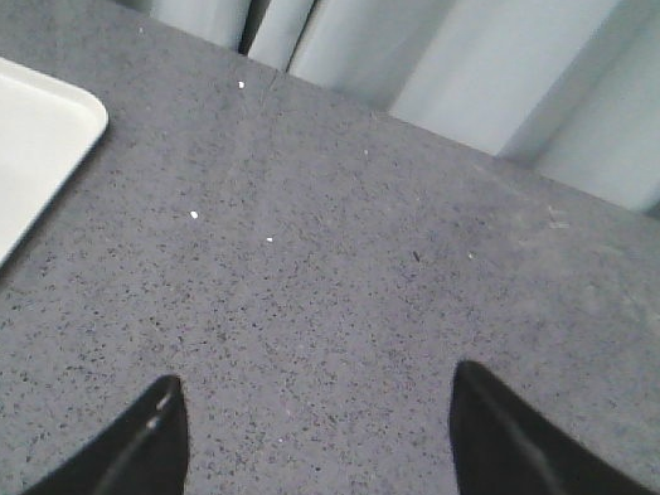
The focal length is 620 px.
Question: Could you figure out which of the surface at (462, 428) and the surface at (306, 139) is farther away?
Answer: The surface at (306, 139).

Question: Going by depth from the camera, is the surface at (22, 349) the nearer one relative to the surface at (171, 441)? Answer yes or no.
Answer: No.

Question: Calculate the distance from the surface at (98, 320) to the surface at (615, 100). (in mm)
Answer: About 526mm.

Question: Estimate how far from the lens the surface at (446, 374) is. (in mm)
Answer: About 436mm.

